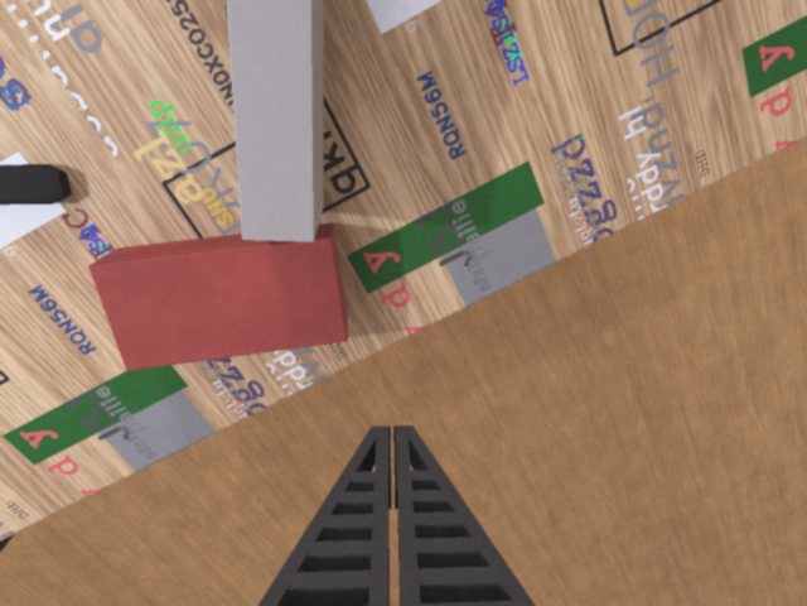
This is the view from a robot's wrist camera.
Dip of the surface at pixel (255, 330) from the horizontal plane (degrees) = 0
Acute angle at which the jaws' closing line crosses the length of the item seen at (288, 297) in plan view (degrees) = 5
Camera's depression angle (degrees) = 67
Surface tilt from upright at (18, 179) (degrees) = 90
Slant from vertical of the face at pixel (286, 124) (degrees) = 90
